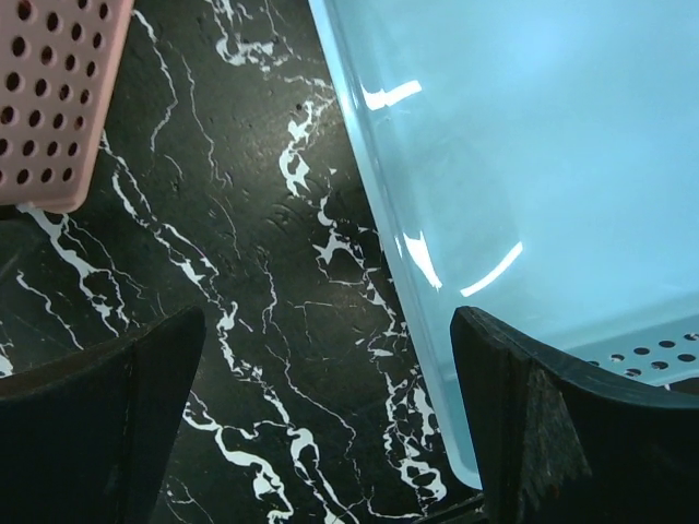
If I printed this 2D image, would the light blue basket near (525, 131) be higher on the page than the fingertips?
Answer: Yes
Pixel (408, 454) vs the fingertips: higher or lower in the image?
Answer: Lower
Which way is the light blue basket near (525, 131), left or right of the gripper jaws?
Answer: Right
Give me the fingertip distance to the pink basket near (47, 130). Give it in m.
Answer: About 0.18m
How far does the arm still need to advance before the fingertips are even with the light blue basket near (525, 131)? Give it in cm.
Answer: About 13cm
